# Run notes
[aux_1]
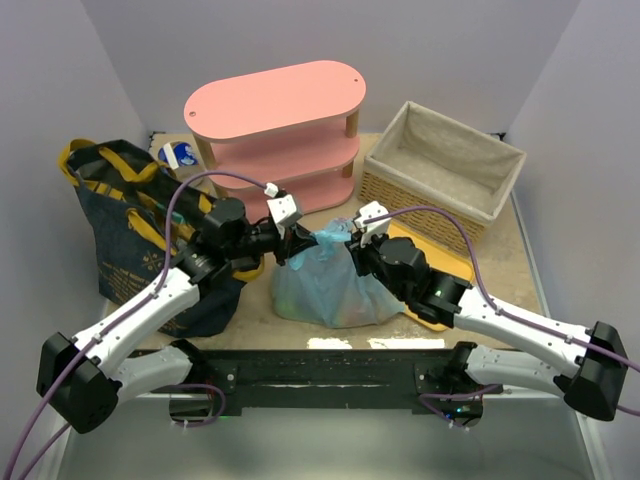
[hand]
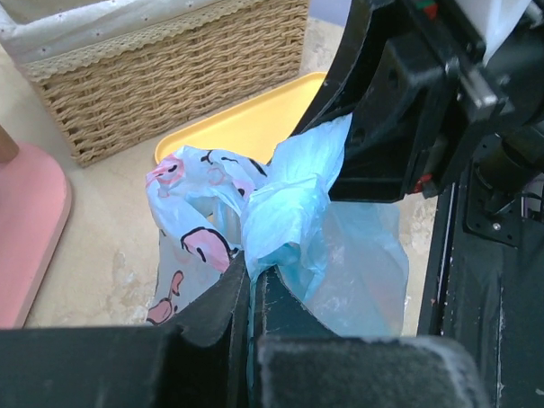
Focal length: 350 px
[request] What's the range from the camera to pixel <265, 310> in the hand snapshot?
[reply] Maybe 3.4 inches.
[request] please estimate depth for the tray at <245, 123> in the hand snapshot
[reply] It's 19.5 inches away.
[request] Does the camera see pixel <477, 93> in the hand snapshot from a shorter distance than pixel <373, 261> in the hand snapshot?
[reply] Yep
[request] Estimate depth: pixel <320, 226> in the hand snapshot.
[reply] I'd say 5.3 inches.
